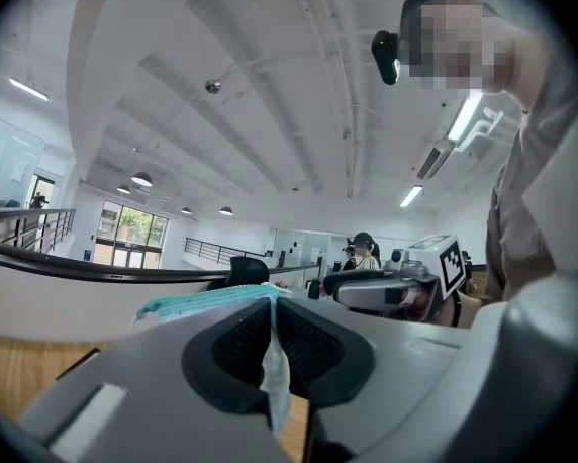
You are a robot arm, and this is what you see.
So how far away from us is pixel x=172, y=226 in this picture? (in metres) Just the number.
5.929
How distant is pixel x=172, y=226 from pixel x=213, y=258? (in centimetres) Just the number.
262.9
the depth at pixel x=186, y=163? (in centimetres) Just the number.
424.9
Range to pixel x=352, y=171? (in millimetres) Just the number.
3505
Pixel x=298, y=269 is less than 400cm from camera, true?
Yep
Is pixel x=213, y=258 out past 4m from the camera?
Yep
